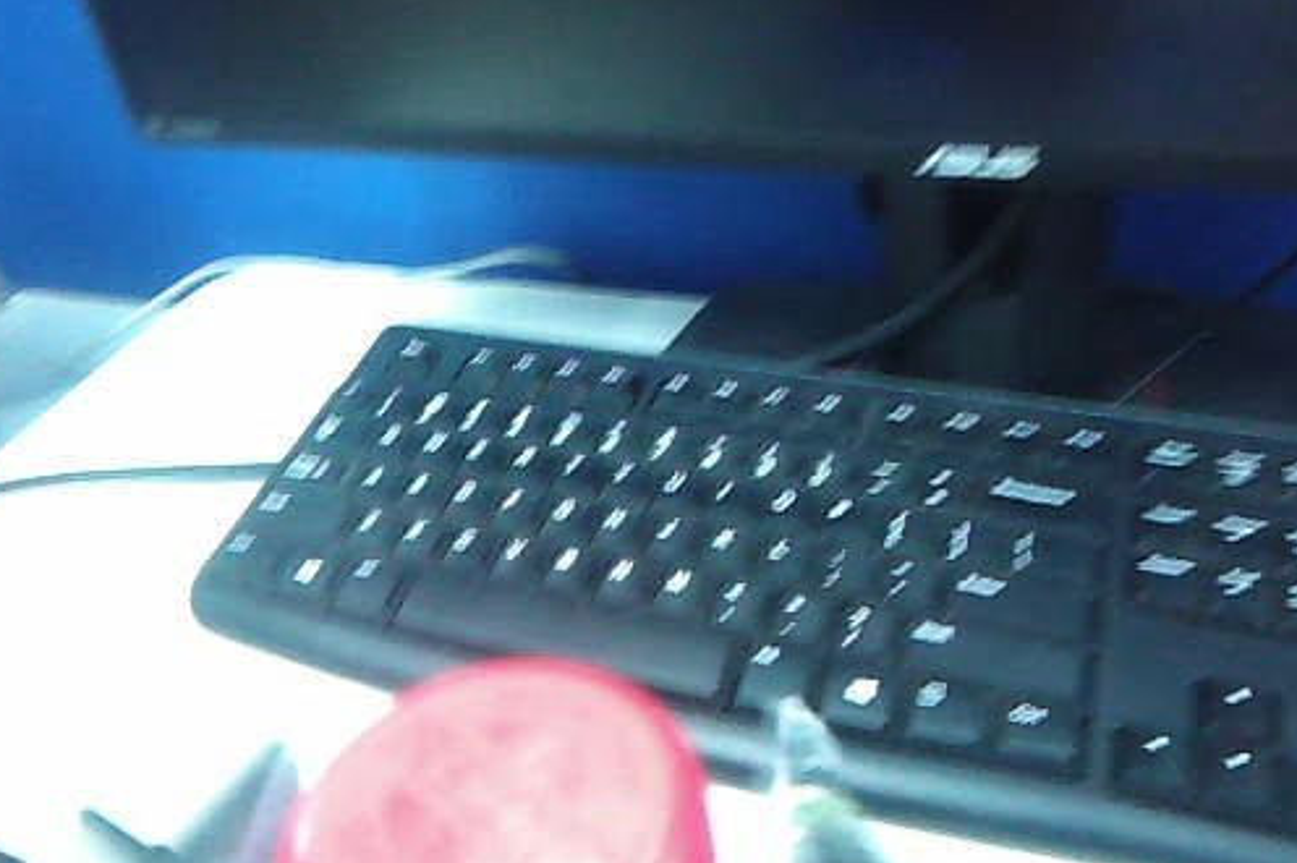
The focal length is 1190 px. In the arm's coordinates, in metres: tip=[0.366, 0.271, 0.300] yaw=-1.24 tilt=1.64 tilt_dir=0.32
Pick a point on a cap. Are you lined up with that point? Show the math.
Cap: pixel (503, 793)
Where the gripper would land if lowered straight down: (537, 746)
Offset right in the picture ≈ 0.001 m
Offset up in the picture ≈ -0.011 m
Picture right, in the arm's axes = (cos(yaw), sin(yaw)) = (cos(-1.24), sin(-1.24)) = (0.325, -0.946)
Picture up, in the arm's axes = (-sin(yaw), cos(yaw)) = (0.946, 0.325)
Move = offset right · picture right + offset up · picture up = 0.001 · (0.325, -0.946) + (-0.011) · (0.946, 0.325) = (-0.010, -0.005) m
New position = tip + move = (0.366, 0.271) + (-0.010, -0.005) = (0.356, 0.266) m
Length of the move = √((-0.010)² + (-0.005)²) = 0.011 m
Lined up (within 0.02 m)? 0.011 < 0.02, so yes
